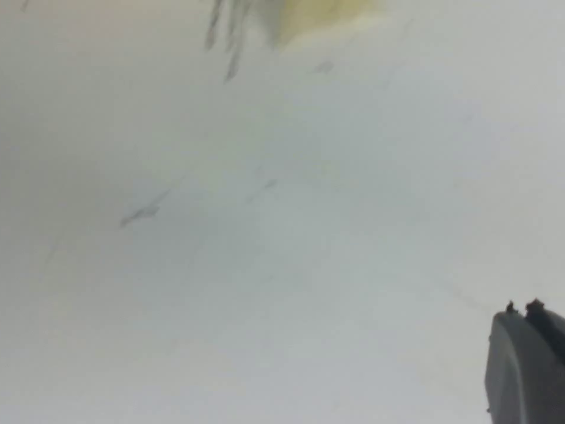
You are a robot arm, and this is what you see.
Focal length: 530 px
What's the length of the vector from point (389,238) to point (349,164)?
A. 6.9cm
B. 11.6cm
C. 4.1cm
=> C
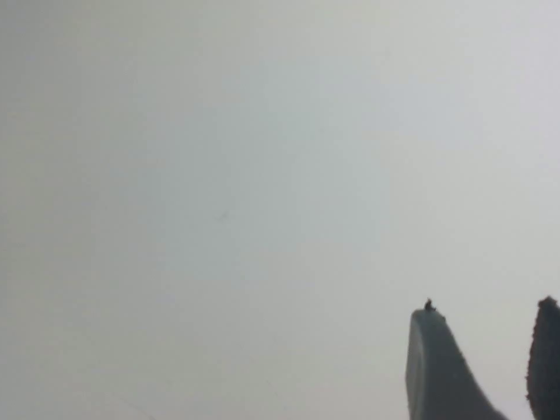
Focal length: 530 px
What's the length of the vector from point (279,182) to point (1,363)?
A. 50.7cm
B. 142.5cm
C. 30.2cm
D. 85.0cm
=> C
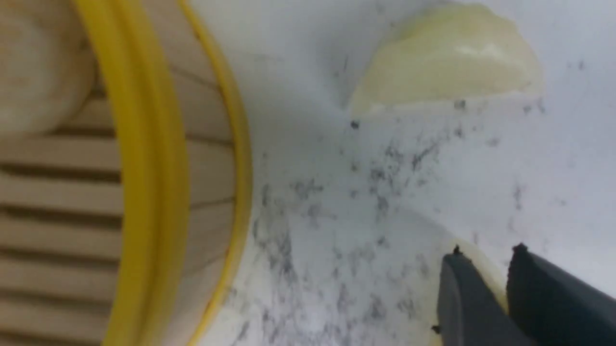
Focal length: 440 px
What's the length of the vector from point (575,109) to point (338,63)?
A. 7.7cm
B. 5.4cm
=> A
